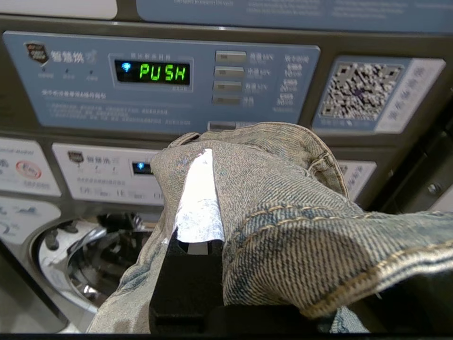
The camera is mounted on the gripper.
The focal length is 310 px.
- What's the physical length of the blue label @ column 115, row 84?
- 27.6 centimeters
